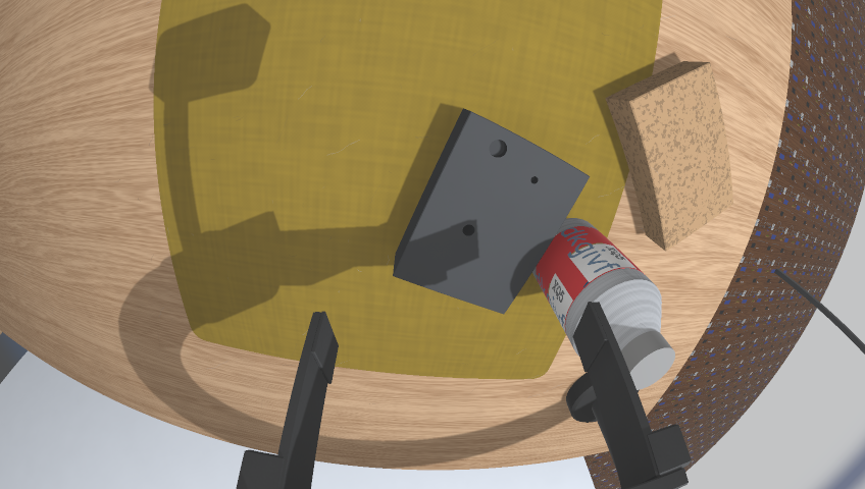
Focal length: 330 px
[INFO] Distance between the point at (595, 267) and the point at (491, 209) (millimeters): 69
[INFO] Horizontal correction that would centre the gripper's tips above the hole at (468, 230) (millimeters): 16
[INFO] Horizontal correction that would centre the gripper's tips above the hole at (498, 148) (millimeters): 63
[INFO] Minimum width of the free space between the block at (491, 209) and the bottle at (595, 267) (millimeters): 7
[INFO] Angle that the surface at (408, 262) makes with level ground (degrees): 0
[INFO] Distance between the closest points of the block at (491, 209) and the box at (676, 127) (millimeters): 44
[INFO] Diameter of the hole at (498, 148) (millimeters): 10
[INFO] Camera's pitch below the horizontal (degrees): 63
